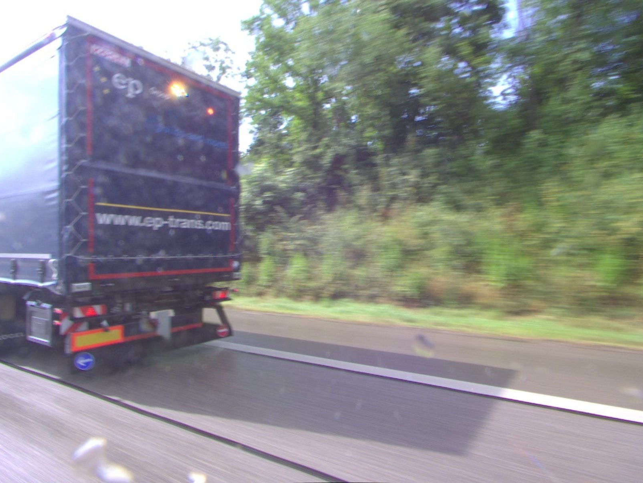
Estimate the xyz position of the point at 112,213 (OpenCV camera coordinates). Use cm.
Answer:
(-223, -29, 434)

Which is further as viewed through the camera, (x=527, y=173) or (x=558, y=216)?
(x=527, y=173)

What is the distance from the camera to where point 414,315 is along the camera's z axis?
9163mm

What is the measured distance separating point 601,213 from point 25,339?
12617 millimetres

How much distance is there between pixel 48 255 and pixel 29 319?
154 centimetres

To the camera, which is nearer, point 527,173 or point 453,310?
point 453,310

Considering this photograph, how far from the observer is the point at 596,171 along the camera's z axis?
39.3ft

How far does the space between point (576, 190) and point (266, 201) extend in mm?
11273

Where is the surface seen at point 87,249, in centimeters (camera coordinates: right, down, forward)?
(-245, 8, 428)

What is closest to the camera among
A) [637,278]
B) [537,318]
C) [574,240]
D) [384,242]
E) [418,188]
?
[537,318]

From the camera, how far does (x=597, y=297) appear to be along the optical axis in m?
8.73

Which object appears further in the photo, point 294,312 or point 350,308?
point 350,308

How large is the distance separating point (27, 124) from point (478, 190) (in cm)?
1246

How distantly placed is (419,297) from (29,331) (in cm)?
860

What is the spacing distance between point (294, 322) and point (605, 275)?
23.3 ft

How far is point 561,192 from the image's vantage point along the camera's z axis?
10129 mm

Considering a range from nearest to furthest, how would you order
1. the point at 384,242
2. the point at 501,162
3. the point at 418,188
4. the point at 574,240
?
1. the point at 574,240
2. the point at 384,242
3. the point at 501,162
4. the point at 418,188

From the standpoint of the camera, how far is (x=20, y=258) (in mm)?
5230

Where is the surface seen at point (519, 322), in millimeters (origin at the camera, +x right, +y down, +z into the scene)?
(4143, 1629, 8016)

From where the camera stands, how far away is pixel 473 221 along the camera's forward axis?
36.7 feet

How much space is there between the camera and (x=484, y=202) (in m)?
11.3

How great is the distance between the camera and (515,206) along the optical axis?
10729mm

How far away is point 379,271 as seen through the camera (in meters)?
12.4
